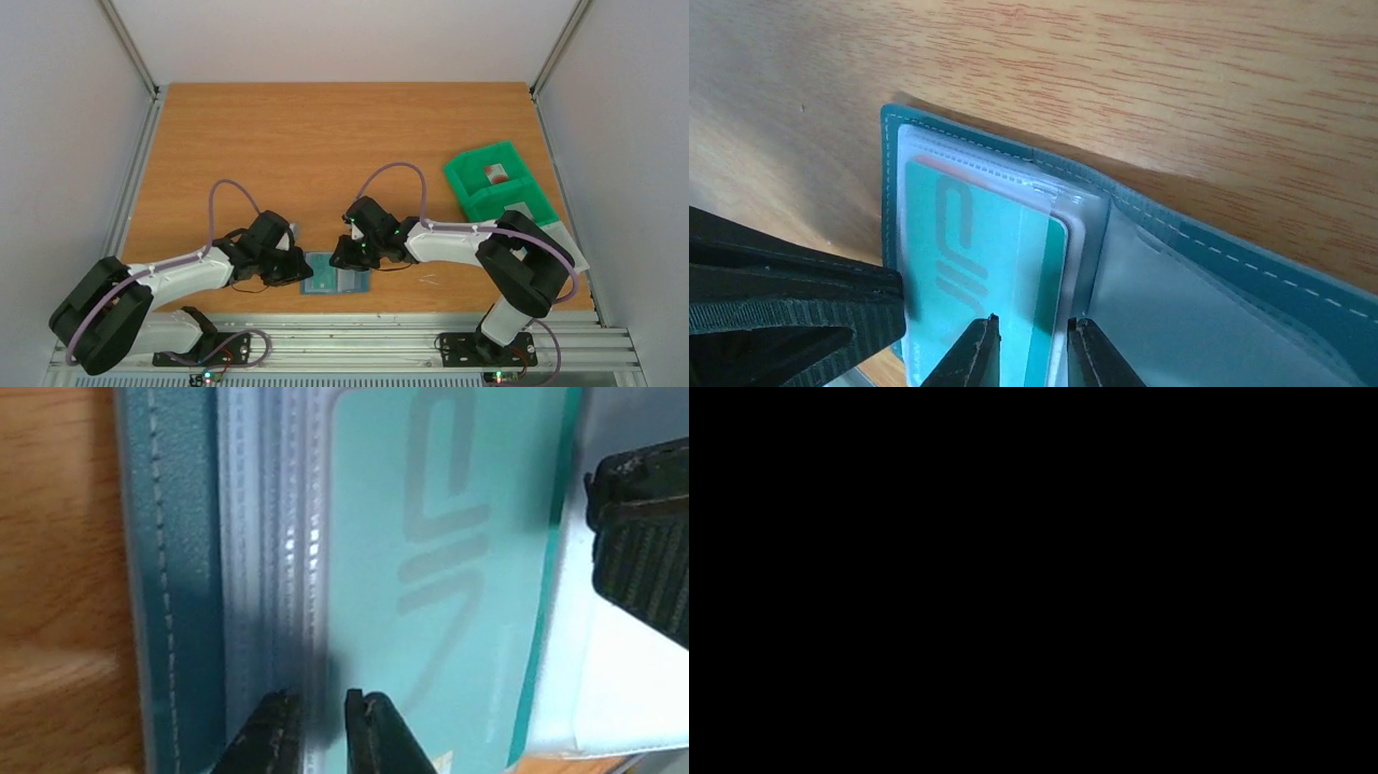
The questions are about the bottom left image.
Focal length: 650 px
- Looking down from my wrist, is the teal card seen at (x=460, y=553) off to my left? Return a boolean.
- False
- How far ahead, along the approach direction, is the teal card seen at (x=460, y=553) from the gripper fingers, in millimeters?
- 20 mm.
